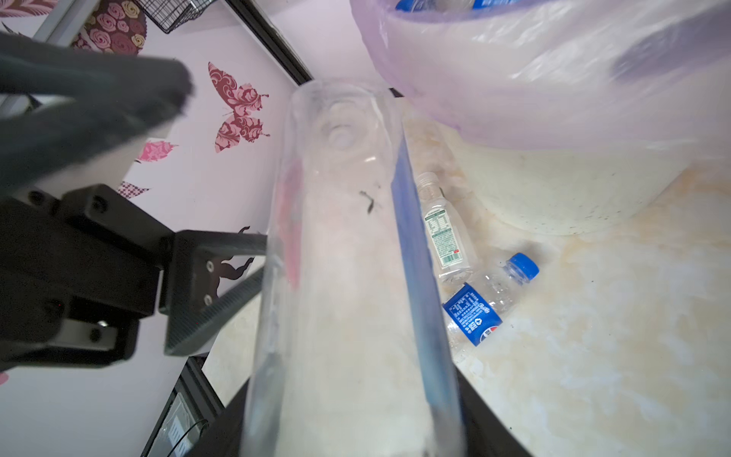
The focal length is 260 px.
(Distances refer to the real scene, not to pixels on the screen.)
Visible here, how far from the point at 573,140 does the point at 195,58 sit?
65.1 cm

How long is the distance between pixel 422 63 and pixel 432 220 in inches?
9.05

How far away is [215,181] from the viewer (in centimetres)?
60.5

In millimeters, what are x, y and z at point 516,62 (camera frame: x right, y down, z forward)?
(74, -66, 117)

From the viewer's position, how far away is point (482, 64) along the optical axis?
0.126 meters

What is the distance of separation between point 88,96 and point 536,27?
0.493ft

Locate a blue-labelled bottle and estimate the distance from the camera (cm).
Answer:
(478,313), 28.7 cm

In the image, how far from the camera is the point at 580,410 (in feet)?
0.843

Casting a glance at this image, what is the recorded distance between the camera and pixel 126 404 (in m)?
0.556

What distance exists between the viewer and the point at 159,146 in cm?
51.5

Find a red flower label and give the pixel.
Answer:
[344, 277]

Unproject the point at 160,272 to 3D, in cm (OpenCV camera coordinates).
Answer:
(-11.7, 3.1, 15.4)

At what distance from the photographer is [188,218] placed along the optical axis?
57.9cm

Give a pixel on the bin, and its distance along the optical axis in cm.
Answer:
(553,79), 11.6 cm

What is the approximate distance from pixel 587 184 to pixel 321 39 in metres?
0.583

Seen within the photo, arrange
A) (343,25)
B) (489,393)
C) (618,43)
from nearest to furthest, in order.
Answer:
(618,43)
(489,393)
(343,25)

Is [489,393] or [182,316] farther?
[489,393]

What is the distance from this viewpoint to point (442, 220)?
1.140 feet

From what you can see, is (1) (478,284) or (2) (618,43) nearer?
(2) (618,43)

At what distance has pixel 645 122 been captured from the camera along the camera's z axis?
12.1 cm
